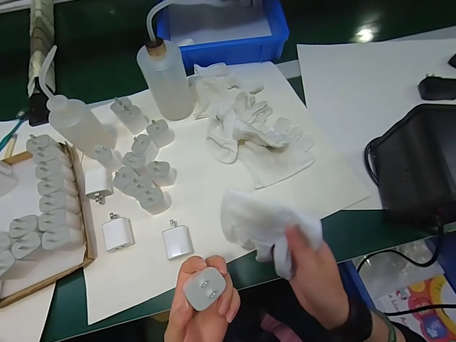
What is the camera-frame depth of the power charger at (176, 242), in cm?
40.8
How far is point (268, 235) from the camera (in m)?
0.290
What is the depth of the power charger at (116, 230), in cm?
41.9
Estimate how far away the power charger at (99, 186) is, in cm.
45.4
